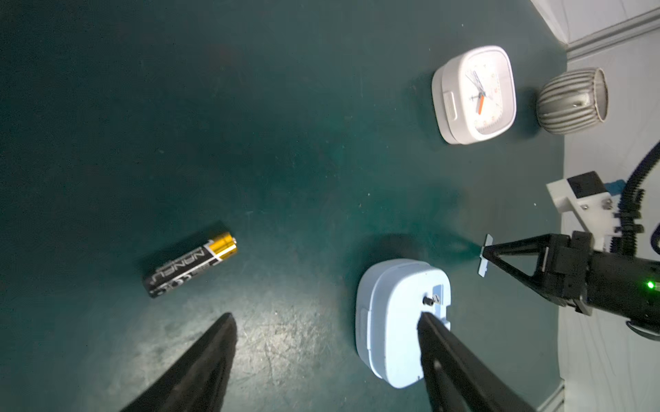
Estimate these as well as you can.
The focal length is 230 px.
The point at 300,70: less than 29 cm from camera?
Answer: Yes.
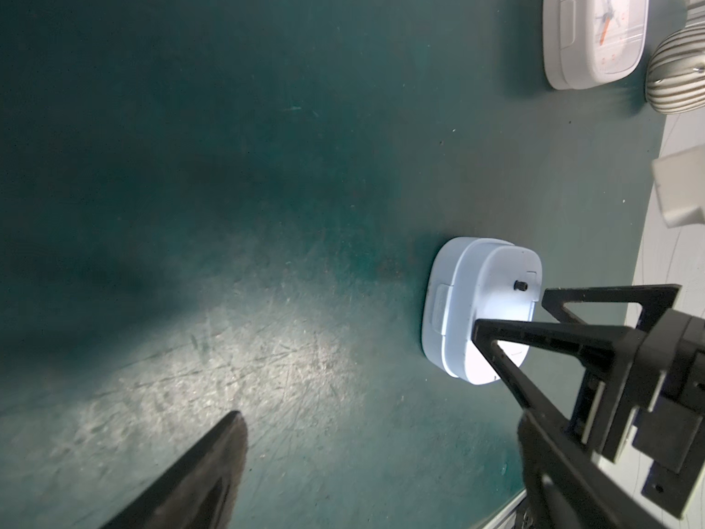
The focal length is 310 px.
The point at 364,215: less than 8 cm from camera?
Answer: No.
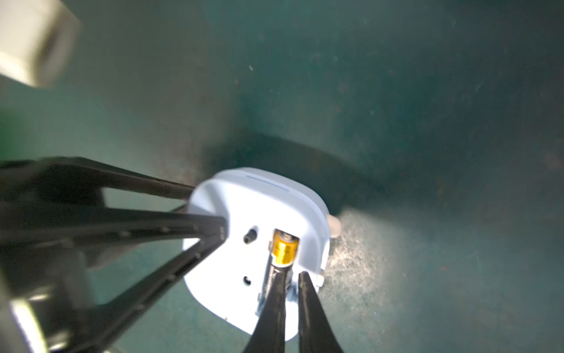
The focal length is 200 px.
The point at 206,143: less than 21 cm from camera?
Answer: Yes.
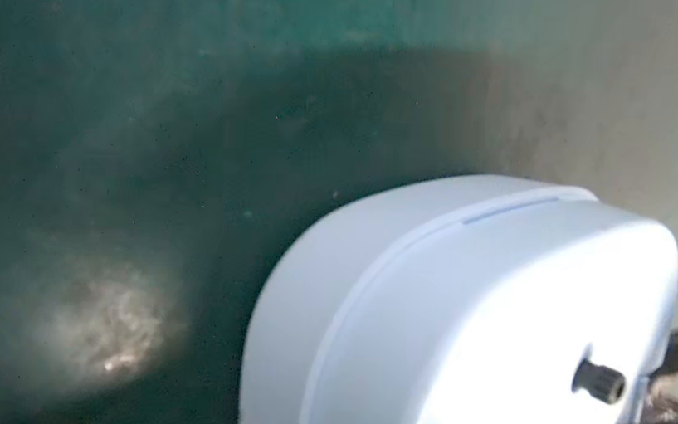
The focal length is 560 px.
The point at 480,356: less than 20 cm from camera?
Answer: Yes.
